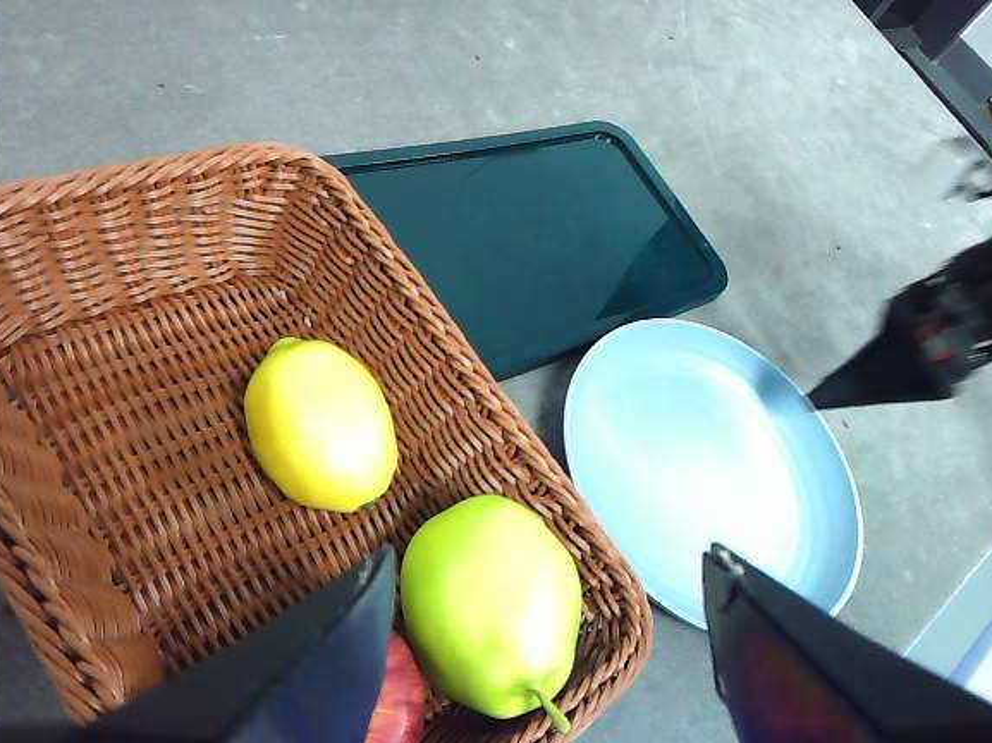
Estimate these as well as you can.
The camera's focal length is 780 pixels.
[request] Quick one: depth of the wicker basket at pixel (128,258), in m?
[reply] Approximately 0.342 m
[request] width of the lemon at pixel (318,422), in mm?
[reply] Approximately 57 mm
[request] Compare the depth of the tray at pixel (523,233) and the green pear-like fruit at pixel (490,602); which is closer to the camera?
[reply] The green pear-like fruit
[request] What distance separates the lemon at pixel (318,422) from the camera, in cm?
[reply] Approximately 30.3 cm
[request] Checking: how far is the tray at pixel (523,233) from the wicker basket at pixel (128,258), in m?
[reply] Approximately 0.227 m
